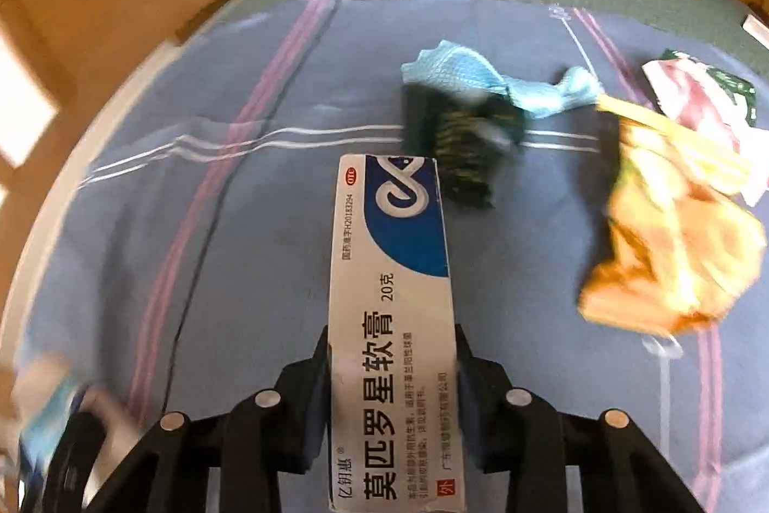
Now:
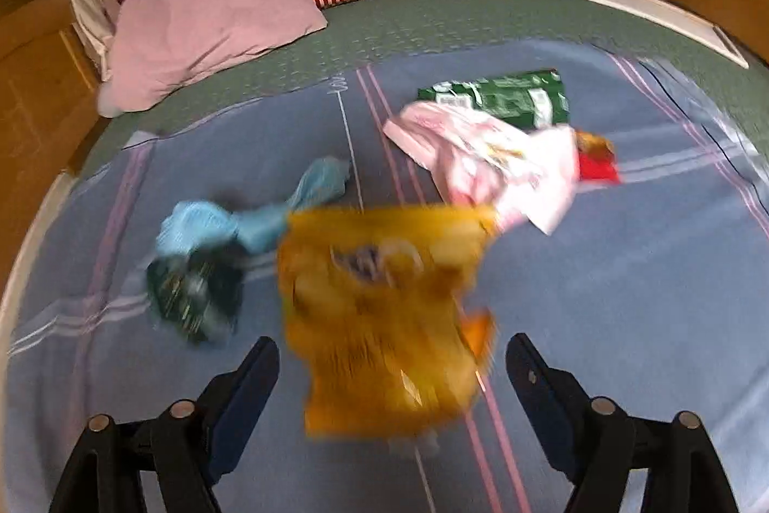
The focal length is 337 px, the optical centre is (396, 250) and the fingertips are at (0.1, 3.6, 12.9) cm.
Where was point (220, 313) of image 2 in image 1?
[506, 173]
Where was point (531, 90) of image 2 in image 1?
[736, 92]
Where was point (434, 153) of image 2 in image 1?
[683, 104]
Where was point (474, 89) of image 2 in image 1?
[704, 70]
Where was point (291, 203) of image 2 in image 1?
[567, 89]
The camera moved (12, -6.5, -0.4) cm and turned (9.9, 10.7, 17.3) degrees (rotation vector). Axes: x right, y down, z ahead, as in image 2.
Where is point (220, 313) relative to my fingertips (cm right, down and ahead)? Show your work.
Same point in image 1: (506, 173)
Lens distortion: too large to triangulate
Estimated depth ≈ 18.3 cm
Right of the camera ≈ -10.7 cm
Down from the camera ≈ 3.8 cm
Offset = (right, down, depth) − fingertips = (-10.7, 3.8, 18.3) − (0.1, 3.6, 12.9) = (-10.8, 0.2, 5.4) cm
If I closed now, would that point be between the fingertips? no
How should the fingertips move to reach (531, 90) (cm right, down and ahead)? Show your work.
Same point in image 1: (736, 92)
Lens distortion: too large to triangulate
Estimated depth ≈ 25.3 cm
Right of the camera ≈ 11.9 cm
Down from the camera ≈ -14.1 cm
Offset = (right, down, depth) − fingertips = (11.9, -14.1, 25.3) − (0.1, 3.6, 12.9) = (11.8, -17.7, 12.4) cm
If I closed now, would that point be between the fingertips? no
